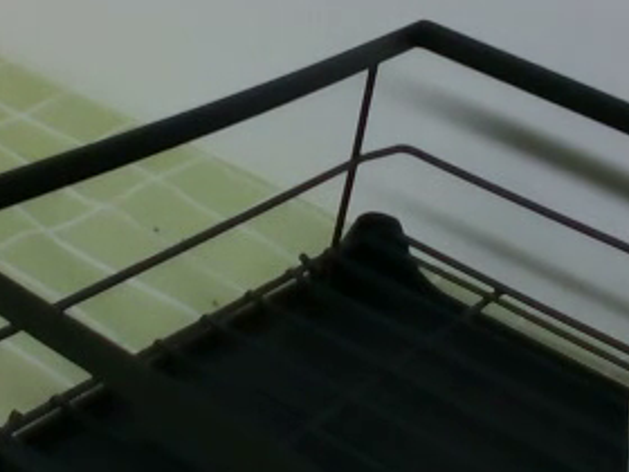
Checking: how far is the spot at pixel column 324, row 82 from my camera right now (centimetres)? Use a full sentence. The spot at pixel column 324, row 82 sits 54.9 cm from the camera.
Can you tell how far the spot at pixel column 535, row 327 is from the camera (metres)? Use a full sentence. The estimated depth of the spot at pixel column 535, row 327 from the camera is 0.650 m.
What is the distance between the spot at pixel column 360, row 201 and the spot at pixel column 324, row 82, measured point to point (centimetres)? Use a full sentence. The 3D distance between the spot at pixel column 360, row 201 and the spot at pixel column 324, row 82 comes to 16.1 cm.
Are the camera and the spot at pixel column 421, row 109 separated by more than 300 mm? yes
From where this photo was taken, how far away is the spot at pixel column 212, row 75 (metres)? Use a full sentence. From where the picture was taken, the spot at pixel column 212, row 75 is about 0.714 m away.
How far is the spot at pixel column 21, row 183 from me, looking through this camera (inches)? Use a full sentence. Measured from the camera, the spot at pixel column 21, row 183 is 16.3 in away.
